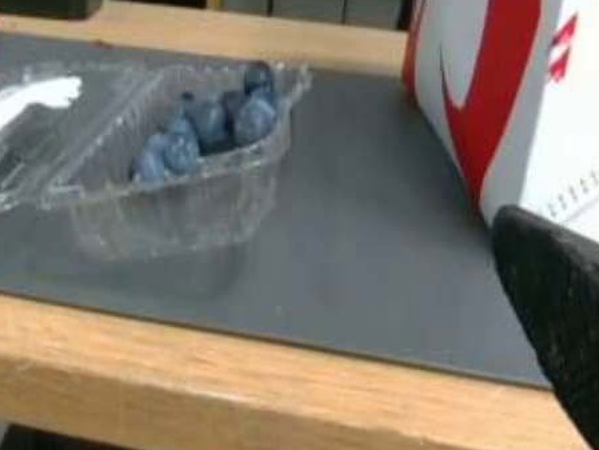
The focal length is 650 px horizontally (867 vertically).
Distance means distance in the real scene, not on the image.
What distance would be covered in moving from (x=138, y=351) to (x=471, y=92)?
22.9 centimetres

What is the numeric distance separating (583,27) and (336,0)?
2.562m

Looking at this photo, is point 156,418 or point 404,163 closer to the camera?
point 156,418

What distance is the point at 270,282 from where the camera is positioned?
0.920ft

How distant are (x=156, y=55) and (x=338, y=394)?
41.8cm

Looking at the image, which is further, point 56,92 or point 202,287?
point 56,92

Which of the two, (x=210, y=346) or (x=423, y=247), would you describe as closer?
(x=210, y=346)

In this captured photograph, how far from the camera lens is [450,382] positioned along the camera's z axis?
247mm

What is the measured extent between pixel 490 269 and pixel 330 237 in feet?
0.238

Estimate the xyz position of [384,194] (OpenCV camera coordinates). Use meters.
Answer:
(0.045, -0.013, 0.378)

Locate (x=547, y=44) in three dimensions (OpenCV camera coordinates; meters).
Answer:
(0.105, -0.059, 0.304)

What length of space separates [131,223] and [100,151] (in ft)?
0.199

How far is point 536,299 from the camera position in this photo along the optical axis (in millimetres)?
117

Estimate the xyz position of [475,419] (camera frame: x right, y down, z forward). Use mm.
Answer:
(56, 48, 232)

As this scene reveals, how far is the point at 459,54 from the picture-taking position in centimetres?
39.5

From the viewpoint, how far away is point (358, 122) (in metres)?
0.492

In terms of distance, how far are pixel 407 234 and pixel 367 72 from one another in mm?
314

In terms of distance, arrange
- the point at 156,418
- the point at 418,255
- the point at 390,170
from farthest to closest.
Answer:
1. the point at 390,170
2. the point at 418,255
3. the point at 156,418

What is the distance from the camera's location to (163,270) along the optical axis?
0.899 feet

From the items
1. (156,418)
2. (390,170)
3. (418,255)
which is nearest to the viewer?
(156,418)

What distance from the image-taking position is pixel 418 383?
9.58 inches

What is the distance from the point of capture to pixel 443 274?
31.0 cm

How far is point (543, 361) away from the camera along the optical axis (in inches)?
4.58
